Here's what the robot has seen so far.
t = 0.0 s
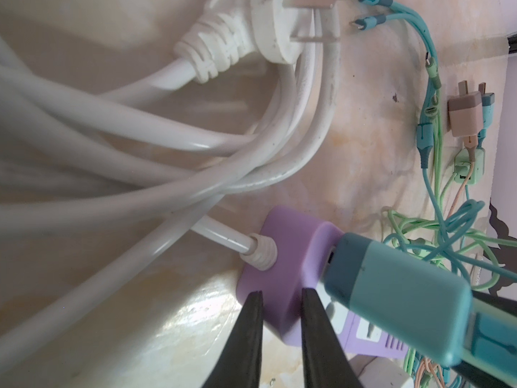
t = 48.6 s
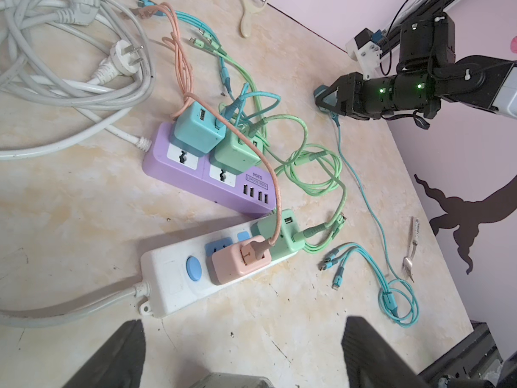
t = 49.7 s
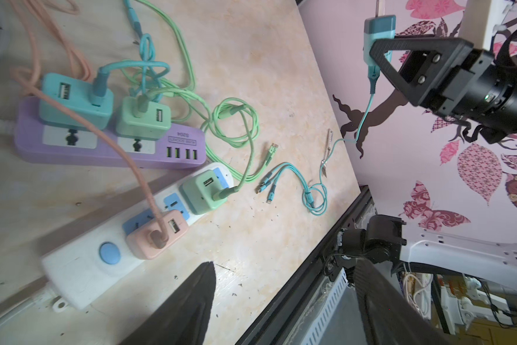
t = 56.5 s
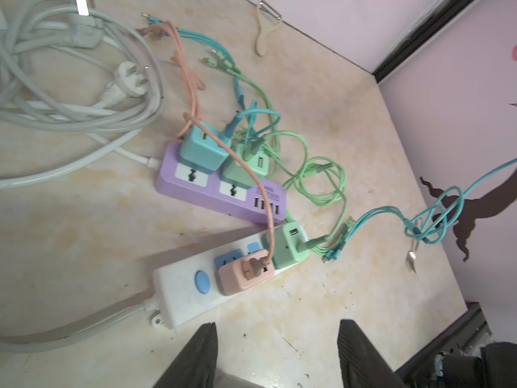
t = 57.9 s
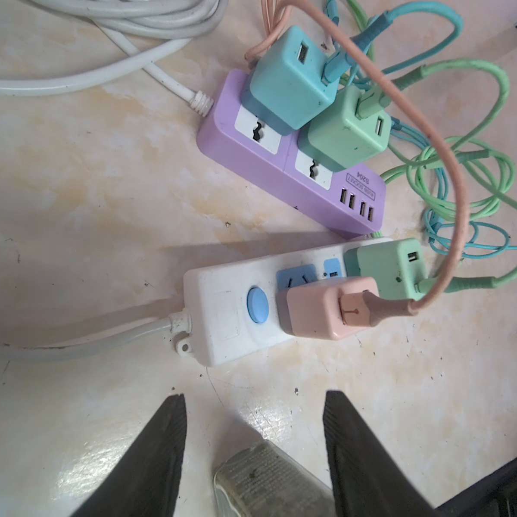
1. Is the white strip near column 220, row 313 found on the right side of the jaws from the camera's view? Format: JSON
{"value": false}
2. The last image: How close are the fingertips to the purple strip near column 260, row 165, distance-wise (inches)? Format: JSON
{"value_in": 5.6}
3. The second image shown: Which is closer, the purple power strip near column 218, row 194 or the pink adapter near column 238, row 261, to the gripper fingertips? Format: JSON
{"value": "pink adapter"}
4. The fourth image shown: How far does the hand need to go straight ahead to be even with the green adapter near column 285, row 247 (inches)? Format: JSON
{"value_in": 5.5}
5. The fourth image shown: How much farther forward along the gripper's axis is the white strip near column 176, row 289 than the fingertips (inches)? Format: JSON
{"value_in": 3.8}
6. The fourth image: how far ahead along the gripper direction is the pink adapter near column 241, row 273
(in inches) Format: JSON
{"value_in": 3.7}
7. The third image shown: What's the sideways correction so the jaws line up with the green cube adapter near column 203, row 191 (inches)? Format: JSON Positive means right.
{"right_in": -3.3}
